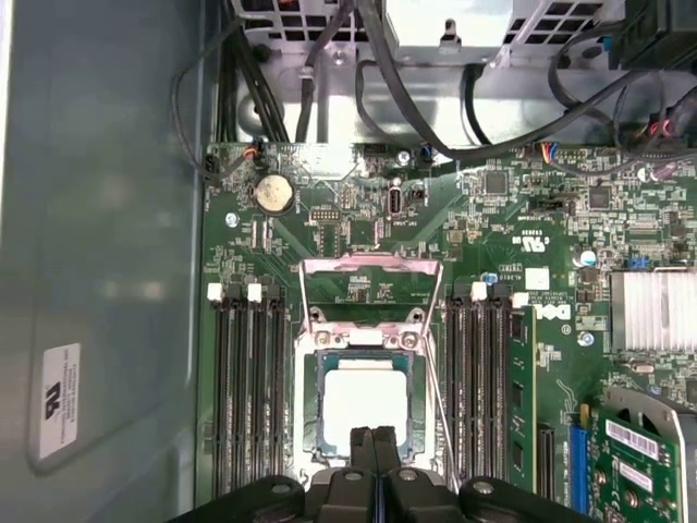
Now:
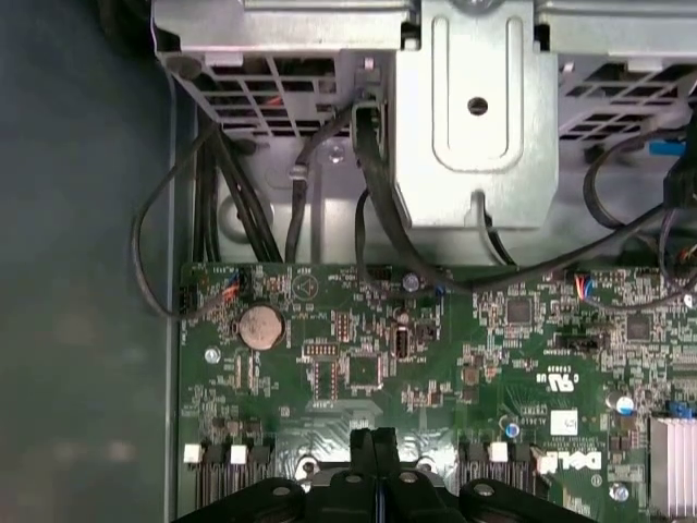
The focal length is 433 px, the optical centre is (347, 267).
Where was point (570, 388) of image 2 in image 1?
[541, 249]
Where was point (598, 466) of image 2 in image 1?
[567, 317]
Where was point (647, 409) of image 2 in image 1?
[608, 267]
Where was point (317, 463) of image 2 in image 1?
[322, 312]
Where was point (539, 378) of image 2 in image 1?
[514, 240]
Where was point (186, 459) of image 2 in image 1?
[209, 298]
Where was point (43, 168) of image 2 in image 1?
out of view
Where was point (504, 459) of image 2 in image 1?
[483, 296]
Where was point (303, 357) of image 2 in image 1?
[310, 221]
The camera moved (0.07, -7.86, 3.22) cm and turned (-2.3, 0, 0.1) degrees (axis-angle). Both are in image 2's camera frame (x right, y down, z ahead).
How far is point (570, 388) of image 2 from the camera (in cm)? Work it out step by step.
Match in image 1: (541, 249)
Lens distortion: small
With the camera's turn undone = (541, 249) rotated by (2.3, 0, -0.1) degrees = (541, 231)
Parallax in y = 231 − 388 = -157 px
Pixels from centre = 231 − 267 = -36 px
Depth = (focal length × move down − pixels from centre × move ahead) / parallax = (433 × (-7.86) − (-36) × 3.22) / (-157) = (-3403.38 − (-115.92)) / (-157) = -3287.46 / (-157) = 20.9 cm
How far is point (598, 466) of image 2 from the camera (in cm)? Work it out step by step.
Match in image 1: (567, 317)
Lens distortion: small
With the camera's turn undone = (567, 317) rotated by (2.3, 0, -0.1) degrees = (566, 299)
Parallax in y = 299 − 466 = -167 px
Pixels from centre = 299 − 267 = 32 px
Depth = (focal length × move down − pixels from centre × move ahead) / parallax = (433 × (-7.86) − 32 × 3.22) / (-167) = (-3403.38 − 103.04) / (-167) = -3506.42 / (-167) = 21.0 cm
